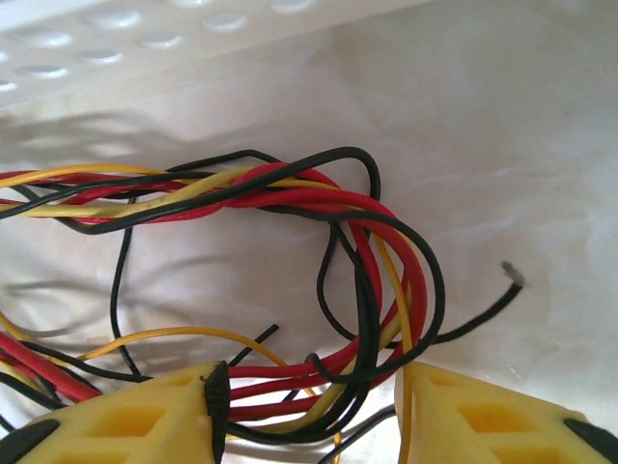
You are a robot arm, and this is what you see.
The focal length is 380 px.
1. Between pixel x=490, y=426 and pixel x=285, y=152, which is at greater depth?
Pixel x=285, y=152, by depth.
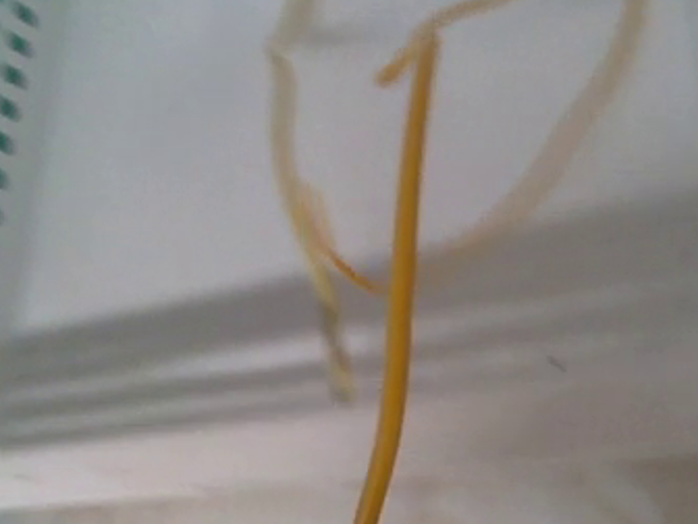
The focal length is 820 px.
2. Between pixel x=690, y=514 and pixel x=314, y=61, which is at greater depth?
Pixel x=314, y=61, by depth.
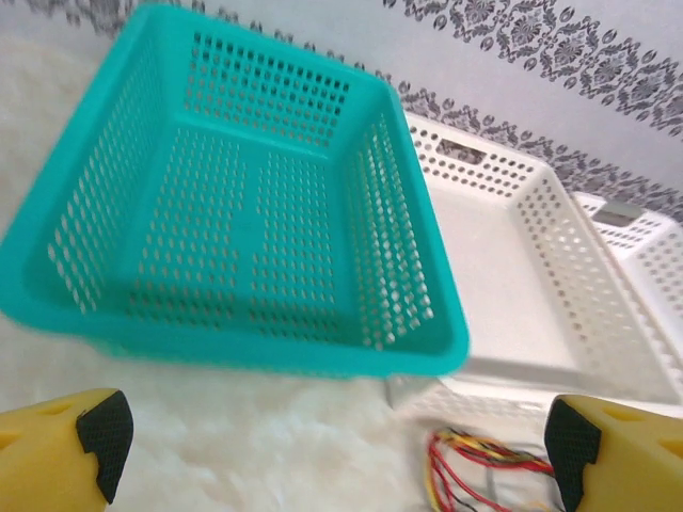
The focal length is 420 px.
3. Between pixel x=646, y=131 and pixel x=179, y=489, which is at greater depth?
Pixel x=646, y=131, by depth.
